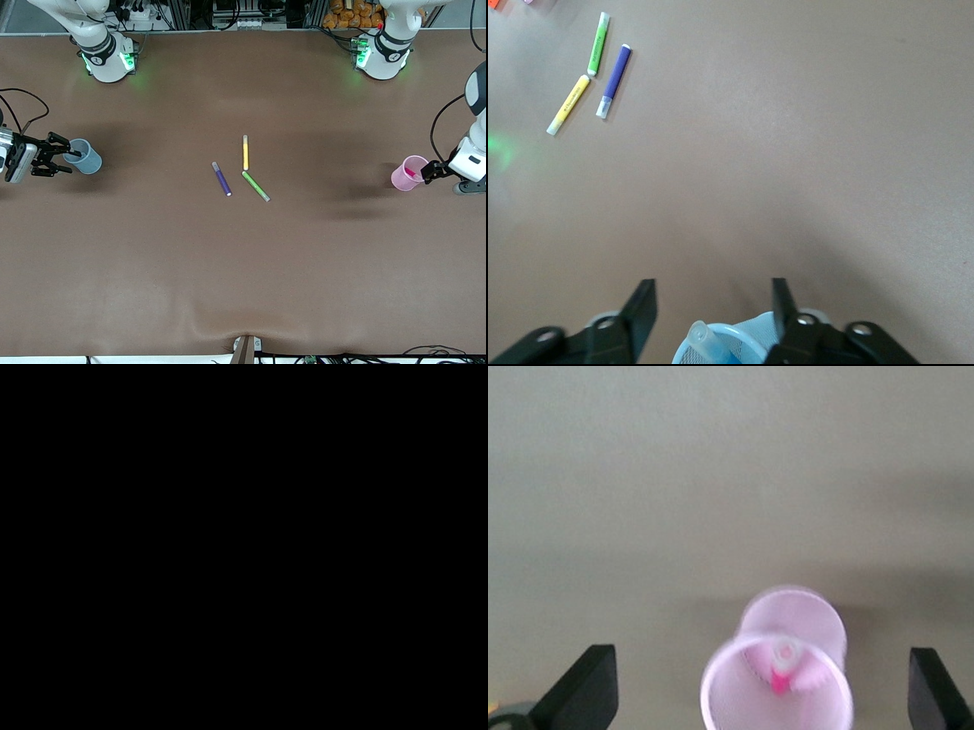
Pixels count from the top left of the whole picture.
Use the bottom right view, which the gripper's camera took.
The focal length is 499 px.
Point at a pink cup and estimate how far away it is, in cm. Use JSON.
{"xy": [778, 716], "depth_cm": 34.7}
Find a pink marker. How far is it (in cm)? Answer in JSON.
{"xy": [781, 670], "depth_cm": 38.2}
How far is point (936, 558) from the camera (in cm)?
37.3
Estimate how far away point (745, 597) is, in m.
0.392
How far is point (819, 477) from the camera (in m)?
0.375
